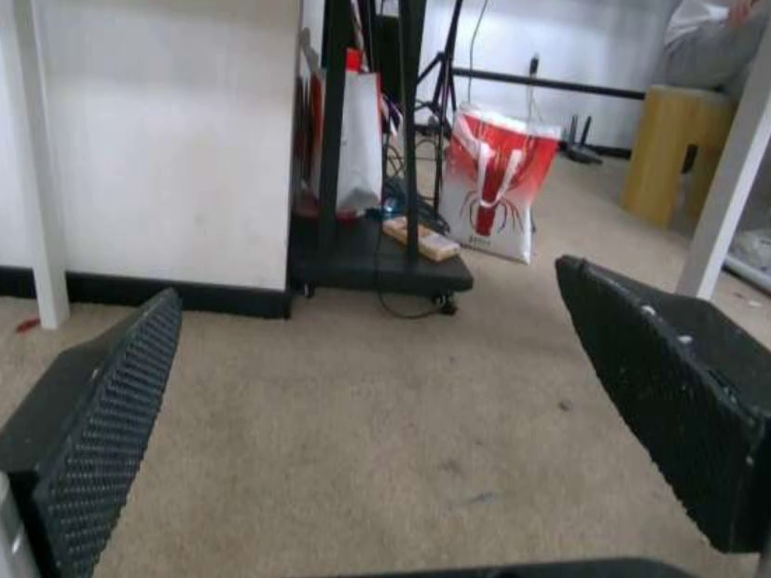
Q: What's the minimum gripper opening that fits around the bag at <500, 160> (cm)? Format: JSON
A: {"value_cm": 25.7}
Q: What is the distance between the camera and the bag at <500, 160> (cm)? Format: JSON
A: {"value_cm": 127.8}
